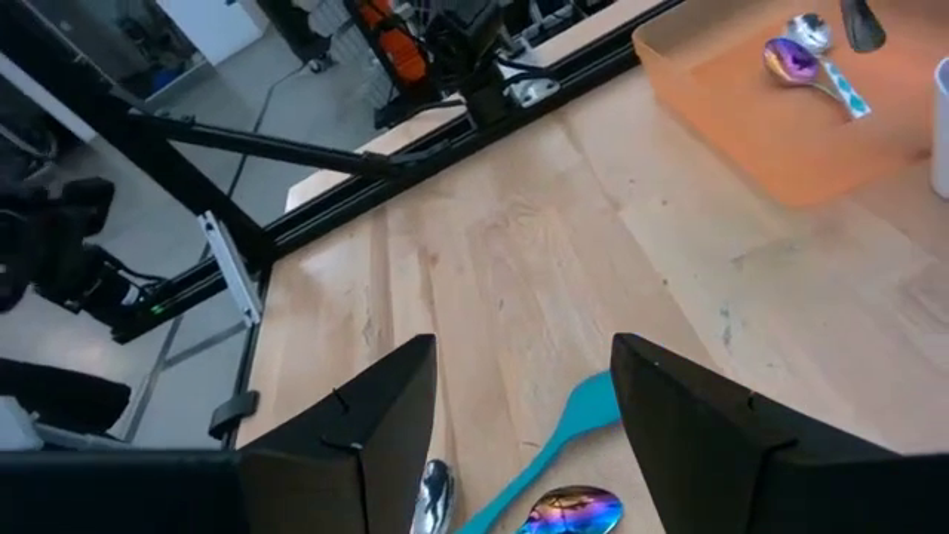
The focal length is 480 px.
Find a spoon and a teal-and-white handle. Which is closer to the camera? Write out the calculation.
Spoon: pixel (579, 509), depth ≈ 27.6 cm
Teal-and-white handle: pixel (857, 109), depth ≈ 37.3 cm
Compare the depths: 27.6 < 37.3
Closer to the camera: spoon
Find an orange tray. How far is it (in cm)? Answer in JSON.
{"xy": [779, 128], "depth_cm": 39.9}
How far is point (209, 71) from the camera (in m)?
5.22
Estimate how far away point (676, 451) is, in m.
0.08
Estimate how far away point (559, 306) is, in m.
0.39
